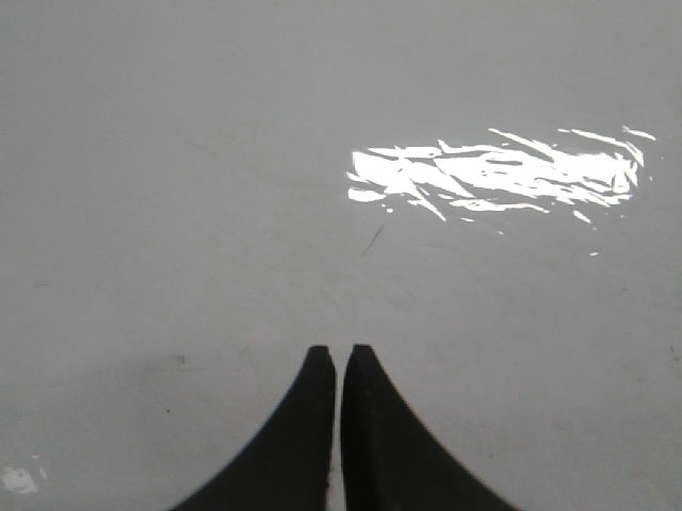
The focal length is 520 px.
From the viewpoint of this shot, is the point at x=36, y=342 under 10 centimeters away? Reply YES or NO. NO
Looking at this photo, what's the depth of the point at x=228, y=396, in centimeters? 18.9 centimeters
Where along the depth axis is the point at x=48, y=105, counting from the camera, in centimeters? 23.3 centimeters
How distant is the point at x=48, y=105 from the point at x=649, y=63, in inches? 10.9 inches
